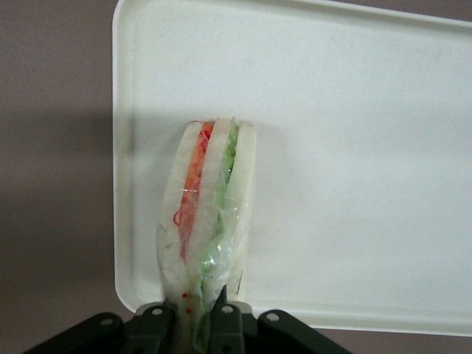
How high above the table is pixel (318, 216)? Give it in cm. about 0.0 cm
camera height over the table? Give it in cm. about 22.7 cm
